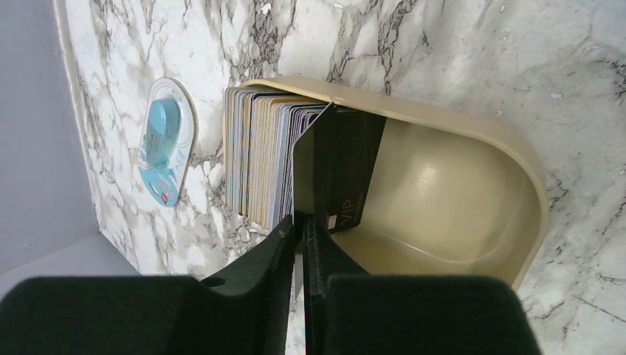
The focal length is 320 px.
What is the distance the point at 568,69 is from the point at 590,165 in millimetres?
45

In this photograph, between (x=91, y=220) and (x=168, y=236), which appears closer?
(x=168, y=236)

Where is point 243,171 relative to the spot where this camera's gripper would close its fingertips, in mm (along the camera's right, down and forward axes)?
(-39, -25, 55)

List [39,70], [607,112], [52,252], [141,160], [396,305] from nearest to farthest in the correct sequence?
[396,305] → [607,112] → [141,160] → [39,70] → [52,252]

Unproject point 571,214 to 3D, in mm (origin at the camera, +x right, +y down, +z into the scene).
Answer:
(127, 17, 157)

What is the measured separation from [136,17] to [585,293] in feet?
1.322

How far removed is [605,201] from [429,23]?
12.0cm

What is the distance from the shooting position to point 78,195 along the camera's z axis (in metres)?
0.545

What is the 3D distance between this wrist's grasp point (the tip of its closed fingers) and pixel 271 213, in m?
0.056

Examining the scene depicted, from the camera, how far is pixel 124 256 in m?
0.547

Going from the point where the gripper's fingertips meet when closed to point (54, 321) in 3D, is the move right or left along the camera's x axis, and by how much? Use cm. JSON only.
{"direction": "left", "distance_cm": 1.8}

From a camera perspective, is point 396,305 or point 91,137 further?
point 91,137

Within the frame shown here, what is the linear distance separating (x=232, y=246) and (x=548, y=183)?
28.4cm

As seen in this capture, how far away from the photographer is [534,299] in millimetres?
181

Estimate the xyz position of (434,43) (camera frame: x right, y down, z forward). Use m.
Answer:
(0.062, -0.072, 0.166)

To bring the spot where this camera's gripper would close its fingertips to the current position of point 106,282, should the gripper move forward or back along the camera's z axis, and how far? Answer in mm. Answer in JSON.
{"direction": "back", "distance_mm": 115}

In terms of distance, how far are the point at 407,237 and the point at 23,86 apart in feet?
1.662

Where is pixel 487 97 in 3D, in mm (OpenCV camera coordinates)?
(87, -43, 161)

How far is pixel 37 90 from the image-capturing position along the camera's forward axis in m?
0.423

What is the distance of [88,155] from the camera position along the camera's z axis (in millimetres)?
487

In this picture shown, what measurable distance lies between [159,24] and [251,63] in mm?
115

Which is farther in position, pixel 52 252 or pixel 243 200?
pixel 52 252

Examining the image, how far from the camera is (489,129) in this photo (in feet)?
0.461

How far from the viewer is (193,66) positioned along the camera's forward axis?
280 mm

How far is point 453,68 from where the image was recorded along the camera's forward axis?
16.5 cm

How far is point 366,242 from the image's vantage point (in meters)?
0.215

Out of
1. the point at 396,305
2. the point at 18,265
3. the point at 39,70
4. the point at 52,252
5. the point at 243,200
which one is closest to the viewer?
the point at 396,305
